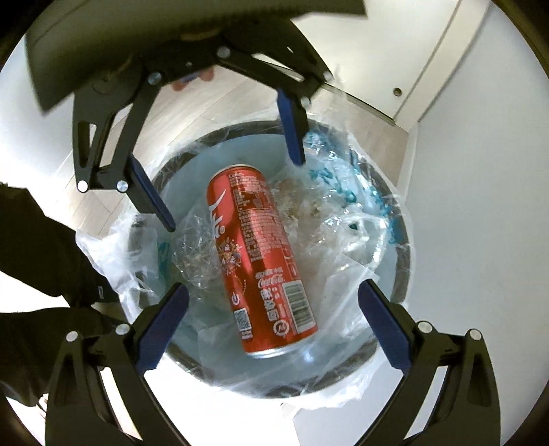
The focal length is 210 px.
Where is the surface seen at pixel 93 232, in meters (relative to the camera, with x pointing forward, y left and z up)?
(0.439, 0.509, -0.007)

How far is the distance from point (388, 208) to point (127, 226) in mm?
229

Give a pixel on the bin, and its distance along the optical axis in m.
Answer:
(401, 281), 0.149 m

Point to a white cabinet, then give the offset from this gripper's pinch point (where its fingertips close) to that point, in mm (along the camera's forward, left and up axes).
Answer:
[395, 69], offset (333, -407, 574)

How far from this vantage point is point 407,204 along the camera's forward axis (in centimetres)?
42.1

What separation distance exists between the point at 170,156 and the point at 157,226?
0.213ft

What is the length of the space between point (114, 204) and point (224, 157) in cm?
48.0

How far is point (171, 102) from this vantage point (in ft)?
1.987

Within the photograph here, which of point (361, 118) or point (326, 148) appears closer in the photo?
point (326, 148)

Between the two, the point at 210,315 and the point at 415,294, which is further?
the point at 415,294

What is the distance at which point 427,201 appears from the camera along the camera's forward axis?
0.328 metres

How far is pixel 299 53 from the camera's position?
107 mm

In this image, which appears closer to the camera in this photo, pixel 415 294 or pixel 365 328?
pixel 365 328

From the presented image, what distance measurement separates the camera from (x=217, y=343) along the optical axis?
0.445ft

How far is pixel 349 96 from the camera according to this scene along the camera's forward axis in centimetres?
67.9

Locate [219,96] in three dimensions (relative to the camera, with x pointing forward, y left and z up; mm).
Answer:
(622, 191, 470)

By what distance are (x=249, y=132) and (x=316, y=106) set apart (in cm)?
57.2

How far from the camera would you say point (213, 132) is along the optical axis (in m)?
0.186

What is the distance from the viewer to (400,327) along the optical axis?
6.9 cm
